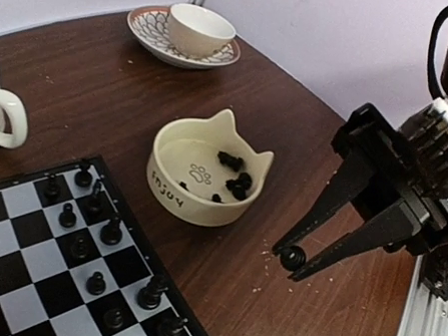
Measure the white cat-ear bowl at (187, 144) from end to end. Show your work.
True size ≈ 12.9 cm
Opposite edges: (164, 125), (247, 208)
Size in pixels = √((247 - 164)² + (208 - 125)²) = 117 px
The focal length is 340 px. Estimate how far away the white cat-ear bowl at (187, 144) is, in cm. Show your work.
Depth = focal length · true size / size in pixels = 340 · 12.9 / 117 = 37.5 cm
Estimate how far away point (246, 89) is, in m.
0.561
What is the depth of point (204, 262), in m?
0.327
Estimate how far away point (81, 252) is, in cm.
25.2
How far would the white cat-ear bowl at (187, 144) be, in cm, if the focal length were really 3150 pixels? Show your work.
Depth = focal length · true size / size in pixels = 3150 · 12.9 / 117 = 347.3 cm
